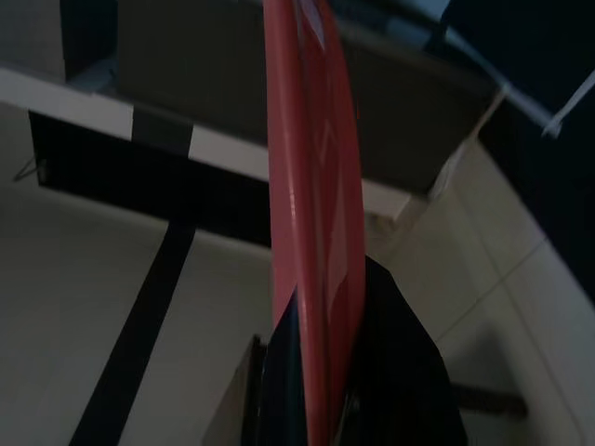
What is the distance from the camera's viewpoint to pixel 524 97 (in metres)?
1.12

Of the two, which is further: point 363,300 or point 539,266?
point 539,266

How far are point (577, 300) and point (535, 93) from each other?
1.977 ft

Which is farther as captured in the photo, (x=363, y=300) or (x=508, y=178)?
(x=508, y=178)

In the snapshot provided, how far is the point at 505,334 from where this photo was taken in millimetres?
955

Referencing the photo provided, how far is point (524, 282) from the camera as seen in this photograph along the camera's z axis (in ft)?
3.08

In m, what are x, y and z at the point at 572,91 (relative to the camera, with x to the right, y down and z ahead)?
(0.687, -0.315, 0.951)

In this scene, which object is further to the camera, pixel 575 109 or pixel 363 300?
pixel 575 109

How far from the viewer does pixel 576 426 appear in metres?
0.76

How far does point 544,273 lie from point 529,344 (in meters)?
0.17

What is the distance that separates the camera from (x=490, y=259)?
1.08 m

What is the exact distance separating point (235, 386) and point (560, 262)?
2.549 feet

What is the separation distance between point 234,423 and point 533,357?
26.92 inches

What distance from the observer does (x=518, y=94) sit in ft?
3.77

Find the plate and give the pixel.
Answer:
(310, 215)

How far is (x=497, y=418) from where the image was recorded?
913 mm

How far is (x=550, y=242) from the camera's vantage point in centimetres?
89.8

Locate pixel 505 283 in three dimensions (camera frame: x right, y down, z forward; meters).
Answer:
(0.547, 0.179, 0.998)
